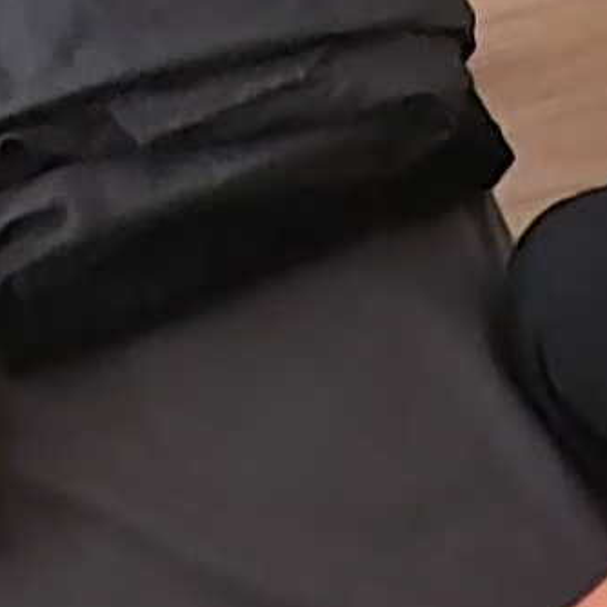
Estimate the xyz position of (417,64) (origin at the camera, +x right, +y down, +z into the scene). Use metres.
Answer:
(0.049, -0.104, 0.576)

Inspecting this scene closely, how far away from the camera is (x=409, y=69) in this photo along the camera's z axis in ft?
1.883

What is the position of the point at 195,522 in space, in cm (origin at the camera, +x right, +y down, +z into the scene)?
(-4.4, 8.9, 55.3)

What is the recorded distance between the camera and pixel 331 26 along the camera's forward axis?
583 mm

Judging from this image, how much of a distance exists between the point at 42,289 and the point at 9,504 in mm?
91

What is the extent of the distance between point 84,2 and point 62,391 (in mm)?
175

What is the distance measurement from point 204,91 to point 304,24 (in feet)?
0.177

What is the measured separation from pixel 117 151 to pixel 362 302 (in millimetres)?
126

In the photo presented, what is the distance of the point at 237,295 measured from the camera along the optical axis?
593 millimetres

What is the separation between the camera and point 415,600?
534 mm

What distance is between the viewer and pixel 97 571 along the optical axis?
0.546 metres

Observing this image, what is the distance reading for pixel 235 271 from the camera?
0.594m

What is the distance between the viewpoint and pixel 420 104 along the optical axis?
57.2 cm

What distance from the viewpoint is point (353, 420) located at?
561mm

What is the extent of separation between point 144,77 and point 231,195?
64 mm

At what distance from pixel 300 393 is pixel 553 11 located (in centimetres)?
74.3

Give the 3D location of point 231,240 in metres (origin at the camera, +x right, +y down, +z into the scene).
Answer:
(-0.032, -0.028, 0.590)

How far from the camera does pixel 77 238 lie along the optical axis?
57.5 cm
